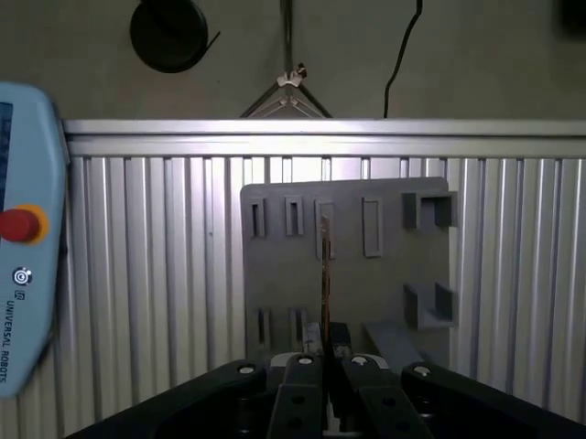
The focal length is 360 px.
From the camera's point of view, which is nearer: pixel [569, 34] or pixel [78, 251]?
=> Pixel [78, 251].
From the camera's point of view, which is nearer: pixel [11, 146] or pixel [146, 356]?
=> Pixel [11, 146].
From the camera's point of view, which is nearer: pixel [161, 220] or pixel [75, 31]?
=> Pixel [161, 220].
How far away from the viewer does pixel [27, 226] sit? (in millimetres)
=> 308 mm.
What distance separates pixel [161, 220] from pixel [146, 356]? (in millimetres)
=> 141 mm.
